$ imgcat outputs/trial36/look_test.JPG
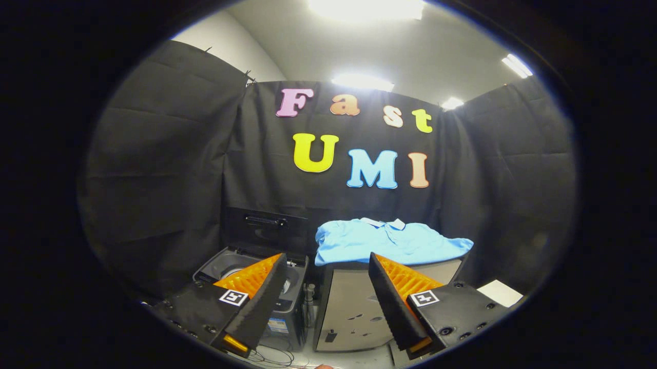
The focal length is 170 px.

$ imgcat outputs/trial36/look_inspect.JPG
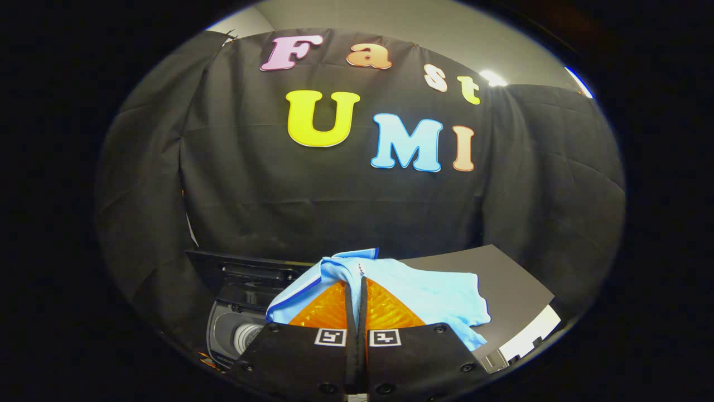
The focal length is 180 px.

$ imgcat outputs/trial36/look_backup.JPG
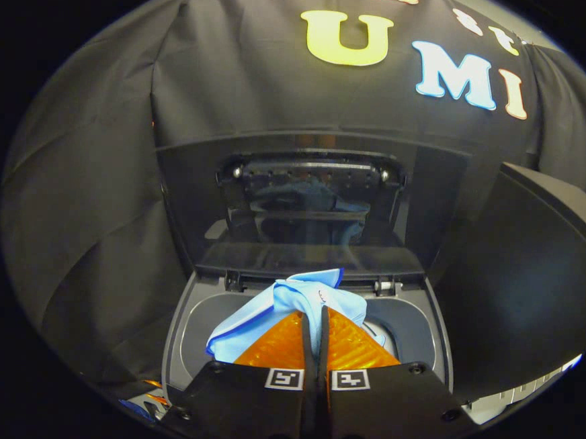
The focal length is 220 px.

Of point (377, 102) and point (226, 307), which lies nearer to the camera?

point (226, 307)

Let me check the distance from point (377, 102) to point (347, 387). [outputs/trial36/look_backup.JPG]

roughly 0.793 m

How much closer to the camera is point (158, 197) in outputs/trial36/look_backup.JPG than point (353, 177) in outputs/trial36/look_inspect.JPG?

0.229 m

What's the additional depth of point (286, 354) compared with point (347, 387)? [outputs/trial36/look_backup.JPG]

roughly 0.031 m

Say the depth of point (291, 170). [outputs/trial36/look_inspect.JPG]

roughly 0.729 m

